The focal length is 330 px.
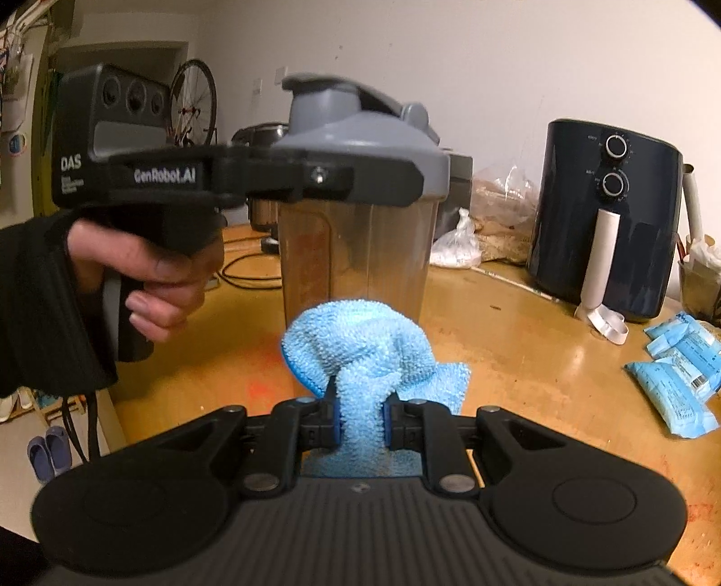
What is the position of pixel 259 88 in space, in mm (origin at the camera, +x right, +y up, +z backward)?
(-542, 1188, -1506)

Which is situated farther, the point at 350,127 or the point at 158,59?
the point at 158,59

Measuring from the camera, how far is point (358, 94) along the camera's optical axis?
0.135 m

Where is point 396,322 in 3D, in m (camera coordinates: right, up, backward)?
(0.015, -0.007, -0.132)

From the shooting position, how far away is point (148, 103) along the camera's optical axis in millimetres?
146

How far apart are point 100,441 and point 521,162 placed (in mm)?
1050

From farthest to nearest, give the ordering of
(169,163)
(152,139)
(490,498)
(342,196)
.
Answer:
(152,139) > (342,196) > (169,163) > (490,498)

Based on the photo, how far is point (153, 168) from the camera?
0.093m

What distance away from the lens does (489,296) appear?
46.0cm

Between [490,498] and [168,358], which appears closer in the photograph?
[490,498]

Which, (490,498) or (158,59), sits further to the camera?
(158,59)

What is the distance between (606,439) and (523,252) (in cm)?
54.7

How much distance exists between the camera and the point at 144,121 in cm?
14.7

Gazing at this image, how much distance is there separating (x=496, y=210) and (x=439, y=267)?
0.984 feet

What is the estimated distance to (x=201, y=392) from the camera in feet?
0.791

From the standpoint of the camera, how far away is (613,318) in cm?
35.4

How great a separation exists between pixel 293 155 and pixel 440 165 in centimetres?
6.8

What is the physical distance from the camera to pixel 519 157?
0.817 m

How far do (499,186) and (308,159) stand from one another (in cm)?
75.5

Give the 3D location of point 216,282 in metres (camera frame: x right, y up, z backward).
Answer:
(-0.202, 0.031, -0.449)

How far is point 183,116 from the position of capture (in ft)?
5.970

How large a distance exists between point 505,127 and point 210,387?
38.63 inches

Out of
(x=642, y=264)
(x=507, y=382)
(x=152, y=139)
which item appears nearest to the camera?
(x=152, y=139)
